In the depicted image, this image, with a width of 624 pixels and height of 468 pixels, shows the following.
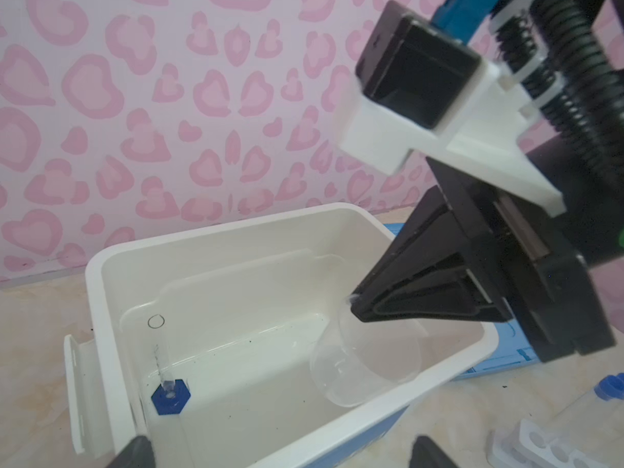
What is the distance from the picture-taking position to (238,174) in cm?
60.6

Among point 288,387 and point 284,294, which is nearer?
point 288,387

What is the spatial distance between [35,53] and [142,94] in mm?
121

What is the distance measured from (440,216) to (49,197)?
520 millimetres

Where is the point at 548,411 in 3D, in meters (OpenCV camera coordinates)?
(0.319, 0.229, 0.488)

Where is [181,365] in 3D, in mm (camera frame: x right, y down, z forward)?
(-167, 156, 411)

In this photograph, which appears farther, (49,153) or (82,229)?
(82,229)

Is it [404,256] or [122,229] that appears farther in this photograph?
[122,229]

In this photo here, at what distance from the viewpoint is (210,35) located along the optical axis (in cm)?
47.7

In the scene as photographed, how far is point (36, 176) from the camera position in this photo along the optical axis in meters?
0.435

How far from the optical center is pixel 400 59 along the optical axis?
11.8 cm

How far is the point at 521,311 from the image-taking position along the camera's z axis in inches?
6.27

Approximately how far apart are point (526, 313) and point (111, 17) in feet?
1.635

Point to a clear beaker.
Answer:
(368, 362)

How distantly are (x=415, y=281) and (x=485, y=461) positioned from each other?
36.1 centimetres

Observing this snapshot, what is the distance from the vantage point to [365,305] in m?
0.202

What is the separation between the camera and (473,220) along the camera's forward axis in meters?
0.155

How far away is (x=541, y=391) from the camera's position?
514 mm
